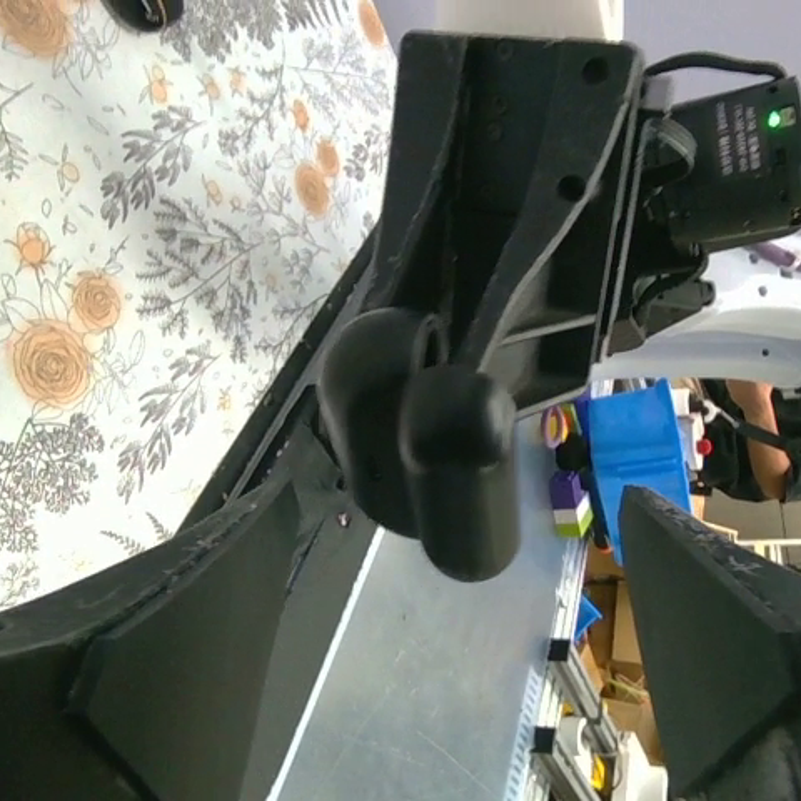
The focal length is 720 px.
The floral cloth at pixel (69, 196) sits 30.4 centimetres from the gripper's fingertips.
